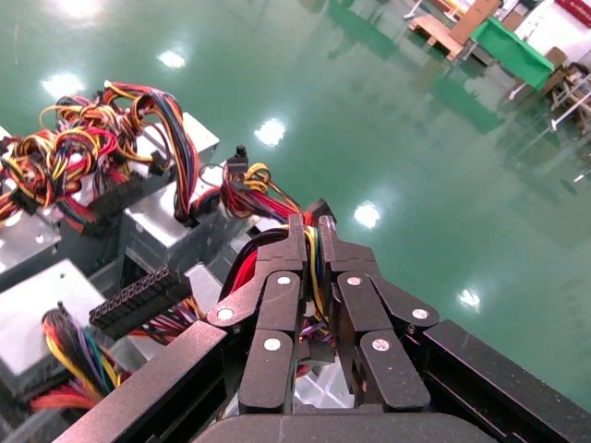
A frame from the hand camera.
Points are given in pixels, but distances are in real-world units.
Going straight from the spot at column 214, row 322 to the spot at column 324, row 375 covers 45.1 centimetres.
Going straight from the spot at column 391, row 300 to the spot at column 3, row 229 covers 34.9 centimetres.
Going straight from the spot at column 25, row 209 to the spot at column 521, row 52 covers 534.0 centimetres.
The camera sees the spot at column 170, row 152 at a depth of 45.1 centimetres.
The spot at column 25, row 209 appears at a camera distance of 32.8 centimetres.
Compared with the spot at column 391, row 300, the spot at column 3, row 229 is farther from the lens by 22.0 centimetres.
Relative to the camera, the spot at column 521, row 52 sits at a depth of 452.0 centimetres.
